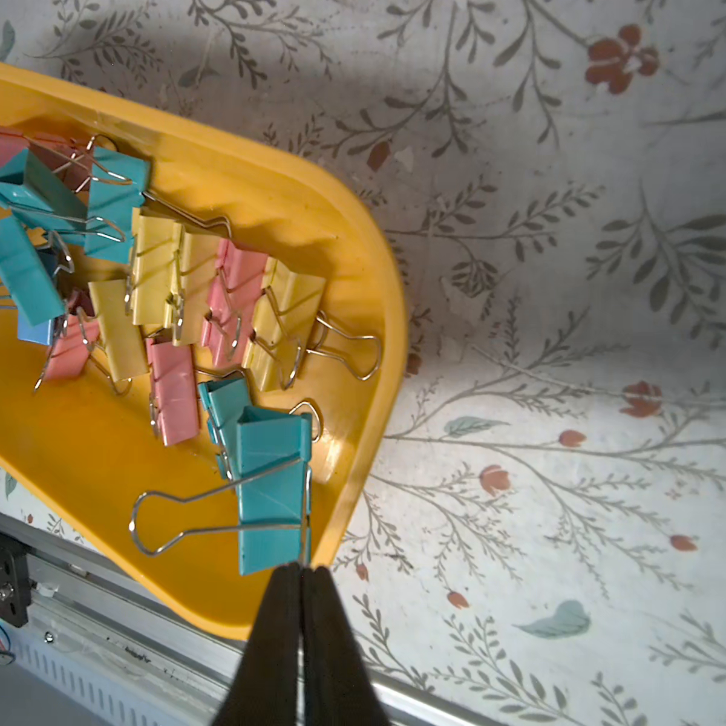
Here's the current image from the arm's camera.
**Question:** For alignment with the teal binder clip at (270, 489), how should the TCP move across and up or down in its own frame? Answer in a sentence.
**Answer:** Move 1.5 centimeters left and 2.8 centimeters down.

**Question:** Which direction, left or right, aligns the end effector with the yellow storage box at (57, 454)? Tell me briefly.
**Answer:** Left.

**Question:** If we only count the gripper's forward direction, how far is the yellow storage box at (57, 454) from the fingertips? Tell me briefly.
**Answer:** 10.2 centimeters.

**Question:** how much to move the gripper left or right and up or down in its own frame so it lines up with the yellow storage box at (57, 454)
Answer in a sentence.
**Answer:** Move 12.8 centimeters left and 4.7 centimeters down.

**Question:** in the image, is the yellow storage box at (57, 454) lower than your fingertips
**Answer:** No.

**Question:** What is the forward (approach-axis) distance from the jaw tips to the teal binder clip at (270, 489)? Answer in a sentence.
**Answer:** I'd say 5.9 centimeters.

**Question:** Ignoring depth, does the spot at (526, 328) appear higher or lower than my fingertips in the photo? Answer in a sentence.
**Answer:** In the photo, the spot at (526, 328) appears higher than the fingertips.

